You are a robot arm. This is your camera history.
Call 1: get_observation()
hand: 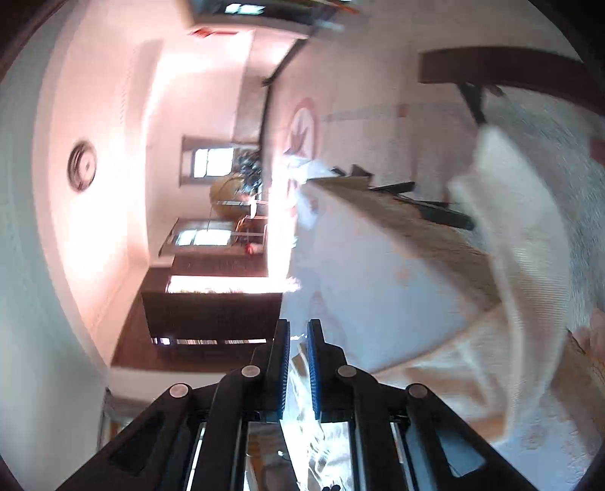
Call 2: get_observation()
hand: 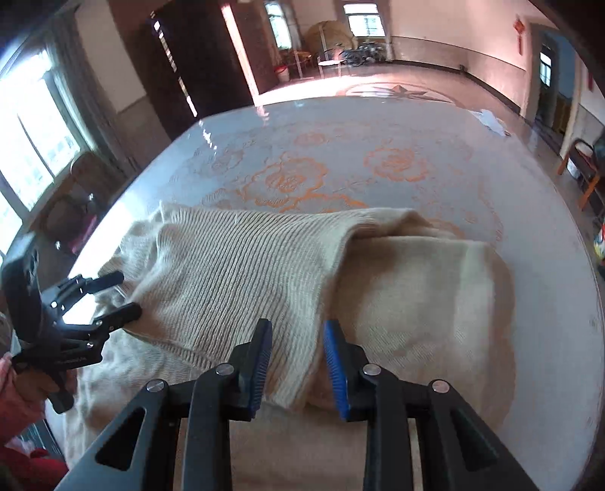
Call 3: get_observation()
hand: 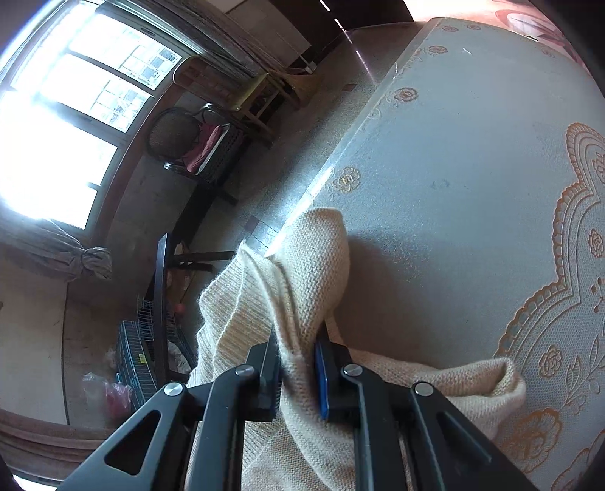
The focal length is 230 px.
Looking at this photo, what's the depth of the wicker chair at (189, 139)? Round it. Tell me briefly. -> Looks like 1.6 metres.
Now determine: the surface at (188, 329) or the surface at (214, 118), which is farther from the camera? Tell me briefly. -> Farther: the surface at (188, 329)
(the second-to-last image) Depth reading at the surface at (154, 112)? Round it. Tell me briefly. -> 2.3 metres.
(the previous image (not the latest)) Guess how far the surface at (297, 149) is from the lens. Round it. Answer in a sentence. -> The surface at (297, 149) sits about 0.4 metres away.
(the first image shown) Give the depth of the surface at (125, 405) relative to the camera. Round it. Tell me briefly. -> 2.3 metres from the camera.
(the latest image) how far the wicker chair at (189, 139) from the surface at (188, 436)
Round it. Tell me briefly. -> Roughly 2.1 metres.
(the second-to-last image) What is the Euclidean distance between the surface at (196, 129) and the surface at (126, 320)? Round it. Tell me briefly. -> Around 0.7 metres, point to point.
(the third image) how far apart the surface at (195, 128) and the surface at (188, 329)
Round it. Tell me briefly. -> About 1.7 metres, straight-line.
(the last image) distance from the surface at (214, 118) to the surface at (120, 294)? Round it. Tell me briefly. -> ~1.9 metres
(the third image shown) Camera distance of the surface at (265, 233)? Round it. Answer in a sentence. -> The camera is 1.5 metres from the surface at (265, 233).
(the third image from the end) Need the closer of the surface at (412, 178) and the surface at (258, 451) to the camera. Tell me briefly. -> The surface at (412, 178).
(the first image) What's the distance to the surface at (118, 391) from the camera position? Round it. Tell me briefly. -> Roughly 2.4 metres from the viewpoint.
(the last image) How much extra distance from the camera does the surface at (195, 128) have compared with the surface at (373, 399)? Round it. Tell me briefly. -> by 1.6 metres
